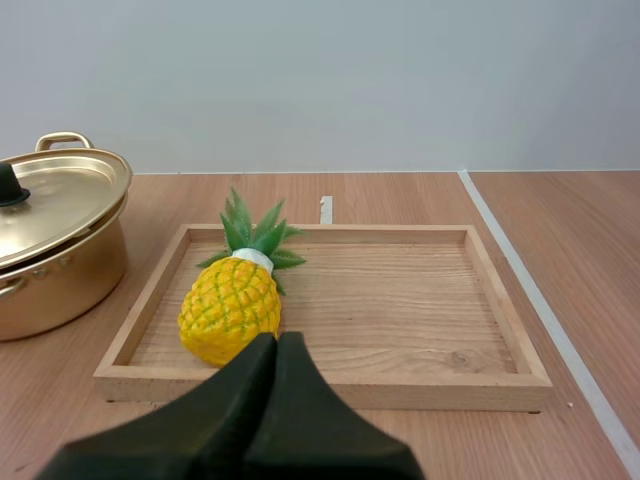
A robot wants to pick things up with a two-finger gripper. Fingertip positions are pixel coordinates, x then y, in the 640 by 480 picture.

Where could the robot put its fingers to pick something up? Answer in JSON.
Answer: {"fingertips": [[473, 297], [514, 297]]}

